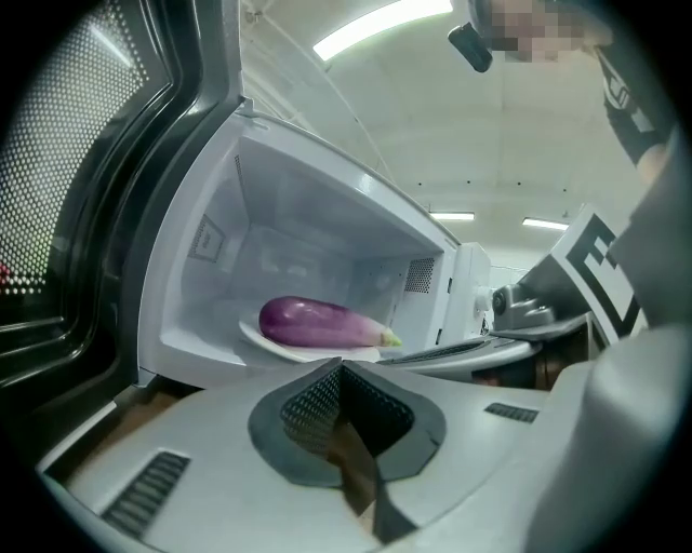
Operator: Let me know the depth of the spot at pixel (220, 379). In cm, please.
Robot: ~9.4 cm
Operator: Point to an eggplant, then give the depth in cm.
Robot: (319, 323), 14.6 cm
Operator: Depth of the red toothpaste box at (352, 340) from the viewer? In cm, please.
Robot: I don't see any red toothpaste box in this image.
